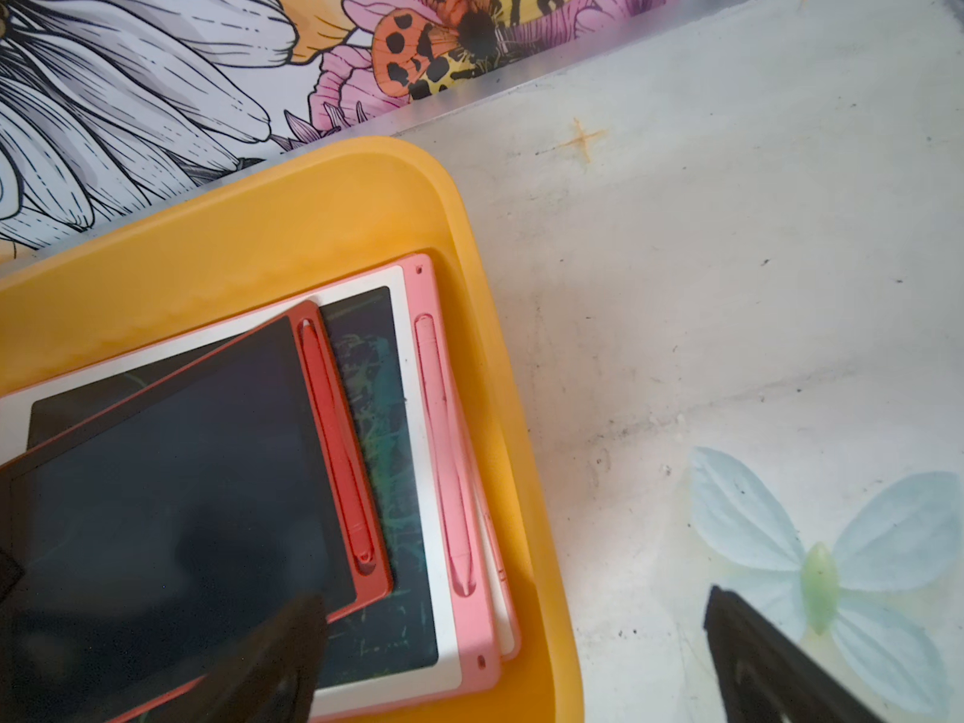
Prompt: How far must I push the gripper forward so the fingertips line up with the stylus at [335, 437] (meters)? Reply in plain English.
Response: The approach-axis offset between the TCP and the stylus at [335, 437] is 0.10 m.

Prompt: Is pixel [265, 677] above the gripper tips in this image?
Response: No.

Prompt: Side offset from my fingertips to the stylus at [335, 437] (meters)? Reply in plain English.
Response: The left/right displacement of the stylus at [335, 437] relative to the tool tip is 0.09 m to the left.

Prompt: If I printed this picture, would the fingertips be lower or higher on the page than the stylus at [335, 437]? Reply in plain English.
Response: The fingertips are lower in the picture.

